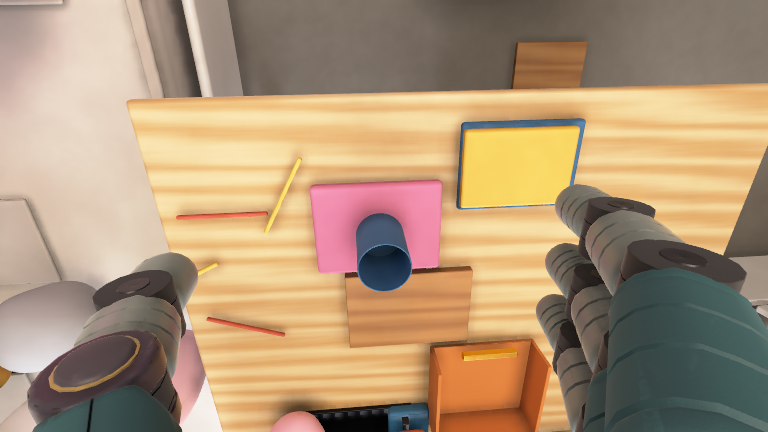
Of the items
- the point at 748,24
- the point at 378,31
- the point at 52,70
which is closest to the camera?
the point at 52,70

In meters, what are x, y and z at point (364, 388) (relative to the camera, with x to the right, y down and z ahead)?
(-0.047, 0.413, 0.796)

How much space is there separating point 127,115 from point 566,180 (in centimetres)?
95.9

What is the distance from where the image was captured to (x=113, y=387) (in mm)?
101

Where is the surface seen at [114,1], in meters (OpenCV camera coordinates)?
(-0.563, -0.449, 0.694)

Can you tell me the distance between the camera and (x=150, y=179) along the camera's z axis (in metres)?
0.578

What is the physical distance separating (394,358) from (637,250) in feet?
2.415

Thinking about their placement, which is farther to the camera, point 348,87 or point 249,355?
point 348,87

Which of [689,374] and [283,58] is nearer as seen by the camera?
[689,374]

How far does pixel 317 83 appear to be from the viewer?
1.202m

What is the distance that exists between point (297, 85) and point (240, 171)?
733 mm

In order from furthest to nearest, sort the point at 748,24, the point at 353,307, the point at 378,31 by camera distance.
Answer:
1. the point at 748,24
2. the point at 378,31
3. the point at 353,307

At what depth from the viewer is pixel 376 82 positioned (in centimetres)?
121.5

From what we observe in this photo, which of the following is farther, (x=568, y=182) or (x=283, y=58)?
(x=283, y=58)

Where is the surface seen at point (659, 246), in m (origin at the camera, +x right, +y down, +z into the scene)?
(0.091, 0.010, 0.109)

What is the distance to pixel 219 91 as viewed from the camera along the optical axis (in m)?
0.923

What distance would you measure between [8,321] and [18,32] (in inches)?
23.89

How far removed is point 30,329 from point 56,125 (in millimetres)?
456

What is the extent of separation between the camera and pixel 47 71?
0.731m

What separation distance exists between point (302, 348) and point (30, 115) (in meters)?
0.819

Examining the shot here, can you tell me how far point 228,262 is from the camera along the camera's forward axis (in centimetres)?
64.7

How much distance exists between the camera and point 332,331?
0.727 m

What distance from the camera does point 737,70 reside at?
50.94 inches
